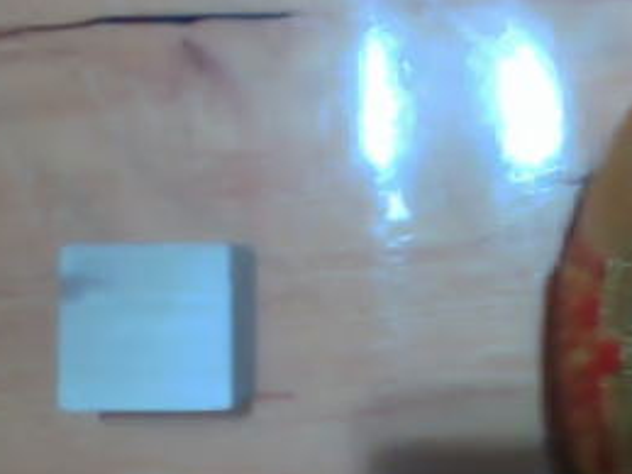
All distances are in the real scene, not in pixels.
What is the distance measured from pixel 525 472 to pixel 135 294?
14.0cm

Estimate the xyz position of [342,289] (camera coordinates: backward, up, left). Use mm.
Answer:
(-365, -17, -9)

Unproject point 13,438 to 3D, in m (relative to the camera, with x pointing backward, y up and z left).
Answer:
(-0.372, -0.067, 0.100)

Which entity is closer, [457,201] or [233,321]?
[233,321]

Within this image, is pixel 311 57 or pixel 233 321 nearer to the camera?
pixel 233 321

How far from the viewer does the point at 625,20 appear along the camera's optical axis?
360 mm

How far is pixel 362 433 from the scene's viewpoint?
363 mm

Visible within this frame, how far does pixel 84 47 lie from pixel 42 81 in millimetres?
18

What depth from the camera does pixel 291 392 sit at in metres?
0.365

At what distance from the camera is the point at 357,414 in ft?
1.192

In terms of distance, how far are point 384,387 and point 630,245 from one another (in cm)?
11.6

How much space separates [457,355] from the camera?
36.1cm

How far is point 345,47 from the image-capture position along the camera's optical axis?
368mm

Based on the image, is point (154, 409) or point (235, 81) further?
point (235, 81)

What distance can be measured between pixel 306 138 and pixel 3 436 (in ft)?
0.463

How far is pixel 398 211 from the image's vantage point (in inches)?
14.36

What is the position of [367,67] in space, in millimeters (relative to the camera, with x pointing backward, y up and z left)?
(-367, 56, -17)

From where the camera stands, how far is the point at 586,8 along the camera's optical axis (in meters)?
0.362

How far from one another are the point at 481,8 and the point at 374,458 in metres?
0.153

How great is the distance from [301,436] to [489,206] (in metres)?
0.098

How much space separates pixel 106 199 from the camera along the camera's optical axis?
1.224ft
